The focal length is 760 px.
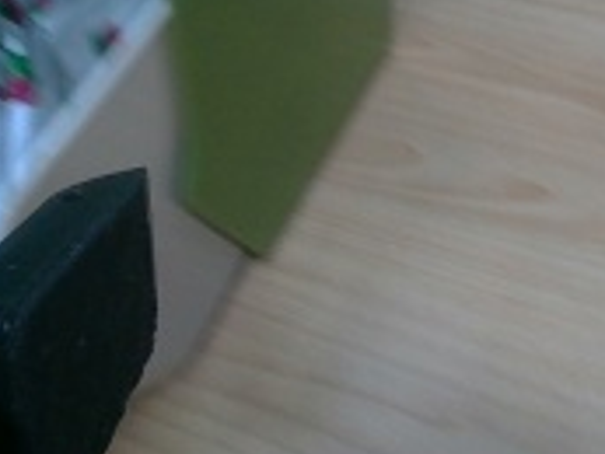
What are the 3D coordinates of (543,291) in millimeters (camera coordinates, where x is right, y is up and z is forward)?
(78, -21, 243)

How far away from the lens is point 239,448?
222 mm

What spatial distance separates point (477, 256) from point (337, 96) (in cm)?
7.6

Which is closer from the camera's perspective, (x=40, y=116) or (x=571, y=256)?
(x=40, y=116)

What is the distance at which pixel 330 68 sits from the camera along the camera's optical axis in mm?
258

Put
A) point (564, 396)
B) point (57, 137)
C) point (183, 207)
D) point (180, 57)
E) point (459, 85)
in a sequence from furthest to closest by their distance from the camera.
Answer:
point (459, 85) > point (564, 396) > point (183, 207) > point (180, 57) > point (57, 137)

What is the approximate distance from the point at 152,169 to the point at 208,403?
8.4 centimetres

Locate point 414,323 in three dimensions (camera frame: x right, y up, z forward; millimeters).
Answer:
(36, -30, 240)

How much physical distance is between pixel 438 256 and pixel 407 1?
0.470ft

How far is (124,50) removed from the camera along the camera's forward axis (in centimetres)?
15.1

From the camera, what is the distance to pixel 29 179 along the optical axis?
0.13m

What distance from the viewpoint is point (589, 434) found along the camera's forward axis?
0.21 metres

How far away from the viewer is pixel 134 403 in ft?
0.76

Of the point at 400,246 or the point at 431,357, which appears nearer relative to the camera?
the point at 431,357

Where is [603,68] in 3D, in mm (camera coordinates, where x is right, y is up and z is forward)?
(125, 66, 305)

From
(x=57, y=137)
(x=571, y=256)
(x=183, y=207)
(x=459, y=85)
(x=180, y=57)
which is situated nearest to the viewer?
(x=57, y=137)

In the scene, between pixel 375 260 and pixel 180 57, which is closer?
pixel 180 57

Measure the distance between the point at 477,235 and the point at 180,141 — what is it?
11.8cm

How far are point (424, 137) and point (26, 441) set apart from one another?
0.24m

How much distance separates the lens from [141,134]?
16.8 cm

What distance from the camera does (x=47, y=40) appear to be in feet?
0.55

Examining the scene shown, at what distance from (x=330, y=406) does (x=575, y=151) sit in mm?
135

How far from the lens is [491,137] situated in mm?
286
